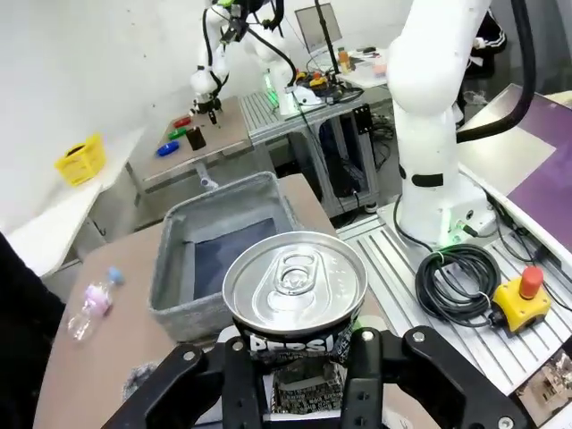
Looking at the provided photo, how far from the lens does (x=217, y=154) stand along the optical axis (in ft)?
5.03

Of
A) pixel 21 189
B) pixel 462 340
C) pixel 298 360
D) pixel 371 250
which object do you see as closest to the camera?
pixel 298 360

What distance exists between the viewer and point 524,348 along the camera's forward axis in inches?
15.10

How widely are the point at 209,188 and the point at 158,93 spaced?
1.62 m

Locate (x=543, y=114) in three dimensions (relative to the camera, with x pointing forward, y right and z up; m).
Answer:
(0.624, 0.669, 0.276)

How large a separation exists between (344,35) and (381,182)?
1.49m

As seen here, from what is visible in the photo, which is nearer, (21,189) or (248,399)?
(248,399)

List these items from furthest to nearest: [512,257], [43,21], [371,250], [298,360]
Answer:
[43,21], [371,250], [512,257], [298,360]

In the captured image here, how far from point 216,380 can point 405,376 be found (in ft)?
0.21

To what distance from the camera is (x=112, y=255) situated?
27.31 inches

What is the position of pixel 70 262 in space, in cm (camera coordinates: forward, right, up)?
(105.0, -84.5, -16.3)

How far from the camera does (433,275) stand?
533mm

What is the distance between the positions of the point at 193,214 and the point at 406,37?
488 millimetres

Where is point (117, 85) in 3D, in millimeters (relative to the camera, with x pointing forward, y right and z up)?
(2530, -1579, 1249)

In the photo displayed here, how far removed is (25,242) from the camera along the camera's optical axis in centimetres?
99.5

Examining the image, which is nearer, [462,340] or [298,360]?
[298,360]

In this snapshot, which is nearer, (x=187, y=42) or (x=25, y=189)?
(x=25, y=189)

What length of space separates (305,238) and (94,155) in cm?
200.1

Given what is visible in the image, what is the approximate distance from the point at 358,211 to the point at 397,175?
1.564 feet

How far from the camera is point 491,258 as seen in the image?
51.0 centimetres

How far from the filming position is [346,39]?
263.1 centimetres

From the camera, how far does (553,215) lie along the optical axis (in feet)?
1.59

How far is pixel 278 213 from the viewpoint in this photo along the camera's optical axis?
0.61m
